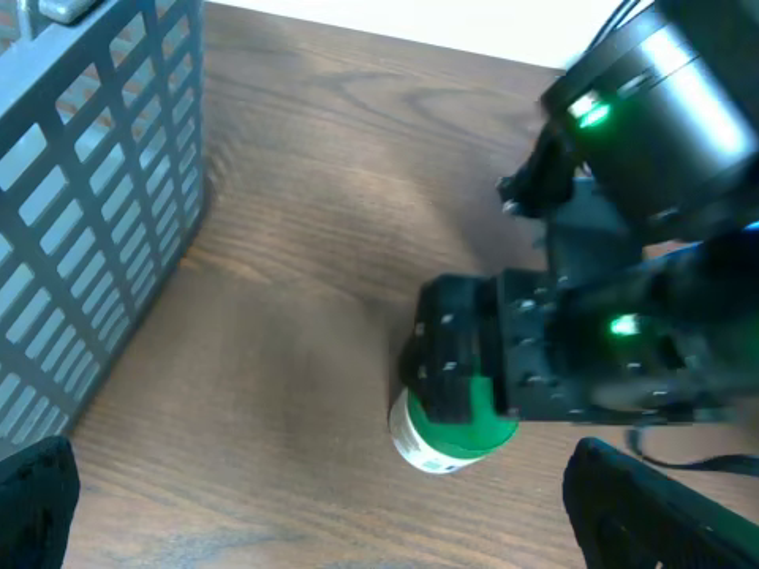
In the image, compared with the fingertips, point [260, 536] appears lower.
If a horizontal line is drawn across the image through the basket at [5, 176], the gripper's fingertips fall below it.
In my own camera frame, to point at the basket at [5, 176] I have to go up.
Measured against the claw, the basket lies left.
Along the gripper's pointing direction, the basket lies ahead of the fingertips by 105mm.
